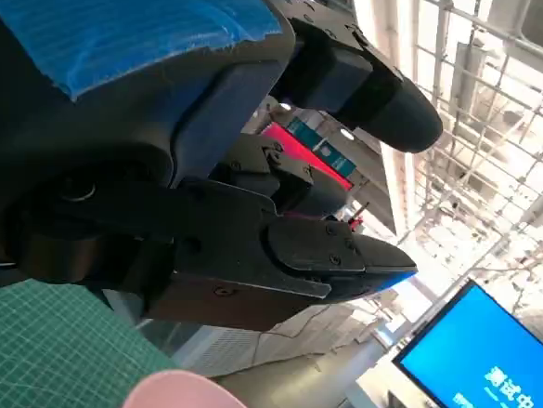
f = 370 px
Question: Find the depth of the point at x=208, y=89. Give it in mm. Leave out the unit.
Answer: 67

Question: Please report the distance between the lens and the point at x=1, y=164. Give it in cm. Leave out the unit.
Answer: 5

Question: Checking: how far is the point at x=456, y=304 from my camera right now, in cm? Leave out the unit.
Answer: 100

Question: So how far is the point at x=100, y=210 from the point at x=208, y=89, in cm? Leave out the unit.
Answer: 3

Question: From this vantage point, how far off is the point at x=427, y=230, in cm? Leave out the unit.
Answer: 482

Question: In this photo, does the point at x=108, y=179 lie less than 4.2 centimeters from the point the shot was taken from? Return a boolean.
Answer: false

